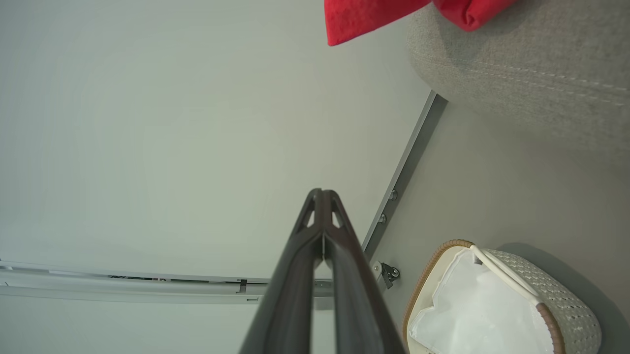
(1) Is the point at (521, 140) more than 20 cm from where the picture was taken?
Solution: Yes
(2) Is the seat at (521, 68) set back farther from the camera than the point at (257, 229)?
Solution: No
(3) Measure how much further back the point at (320, 24) is relative to the basket at (560, 299). Roughly is fine.
Solution: The gap is 23 cm.
(4) Say how far the seat at (521, 68) is from the basket at (560, 299). Roughly is fine.
Solution: approx 32 cm
